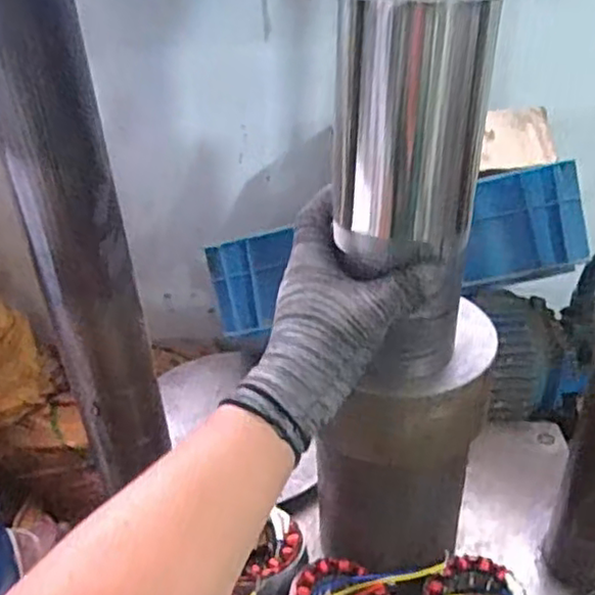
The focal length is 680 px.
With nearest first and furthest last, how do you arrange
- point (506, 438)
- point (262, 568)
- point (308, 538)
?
point (262, 568)
point (308, 538)
point (506, 438)

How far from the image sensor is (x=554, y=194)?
0.766 meters

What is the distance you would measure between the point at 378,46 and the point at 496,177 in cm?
40.4

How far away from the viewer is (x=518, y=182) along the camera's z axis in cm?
75.8

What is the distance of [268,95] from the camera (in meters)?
1.022

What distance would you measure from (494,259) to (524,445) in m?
0.215

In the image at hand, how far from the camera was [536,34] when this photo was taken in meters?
0.970

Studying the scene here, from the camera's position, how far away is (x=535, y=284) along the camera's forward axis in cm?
96.0

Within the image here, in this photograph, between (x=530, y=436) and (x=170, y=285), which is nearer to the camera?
(x=530, y=436)

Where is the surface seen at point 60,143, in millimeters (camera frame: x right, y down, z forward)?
(-139, -90, 405)

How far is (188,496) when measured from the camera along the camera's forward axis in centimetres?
33.8

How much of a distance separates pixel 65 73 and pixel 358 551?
1.471 feet

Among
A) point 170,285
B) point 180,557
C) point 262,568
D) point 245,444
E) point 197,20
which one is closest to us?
point 180,557

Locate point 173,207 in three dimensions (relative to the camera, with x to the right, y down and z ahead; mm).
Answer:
(-197, -141, 1085)

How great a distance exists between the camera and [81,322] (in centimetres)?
46.4

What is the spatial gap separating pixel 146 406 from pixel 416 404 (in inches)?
8.30

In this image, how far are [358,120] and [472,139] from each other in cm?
6.9

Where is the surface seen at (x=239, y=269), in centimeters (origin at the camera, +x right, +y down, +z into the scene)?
(-7.1, -3.3, 83.8)

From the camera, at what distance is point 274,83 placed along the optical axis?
3.330 ft

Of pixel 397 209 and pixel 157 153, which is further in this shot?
pixel 157 153

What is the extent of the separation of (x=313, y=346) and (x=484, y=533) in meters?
0.368

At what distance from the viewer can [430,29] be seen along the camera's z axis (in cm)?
38.5

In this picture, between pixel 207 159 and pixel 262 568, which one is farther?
pixel 207 159
